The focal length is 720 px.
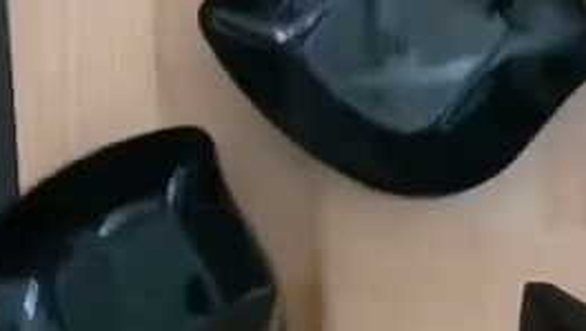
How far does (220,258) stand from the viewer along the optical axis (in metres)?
0.197

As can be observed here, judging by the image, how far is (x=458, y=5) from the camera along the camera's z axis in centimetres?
18.6

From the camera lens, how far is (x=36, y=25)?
0.724ft

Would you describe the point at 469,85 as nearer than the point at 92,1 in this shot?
Yes

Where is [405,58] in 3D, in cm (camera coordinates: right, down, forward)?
(3.0, -2.8, 18.9)

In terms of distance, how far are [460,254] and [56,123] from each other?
0.127 metres

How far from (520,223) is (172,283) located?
0.102m

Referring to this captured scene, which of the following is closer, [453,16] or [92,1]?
[453,16]

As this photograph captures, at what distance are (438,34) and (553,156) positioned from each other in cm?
5.4

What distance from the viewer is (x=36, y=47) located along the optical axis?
22.1 cm

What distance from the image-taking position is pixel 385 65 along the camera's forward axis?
189 mm

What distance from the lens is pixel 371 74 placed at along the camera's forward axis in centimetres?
19.0

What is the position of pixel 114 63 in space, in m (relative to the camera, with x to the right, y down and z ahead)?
(-0.052, -0.030, 0.217)

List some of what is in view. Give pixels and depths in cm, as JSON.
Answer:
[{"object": "leaf-shaped plate", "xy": [402, 32], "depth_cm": 18.9}, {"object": "rounded plate", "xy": [112, 287], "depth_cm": 19.8}]

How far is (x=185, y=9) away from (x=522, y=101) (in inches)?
3.98

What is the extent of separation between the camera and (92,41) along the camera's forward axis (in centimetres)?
21.7

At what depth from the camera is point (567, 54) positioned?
18.3cm
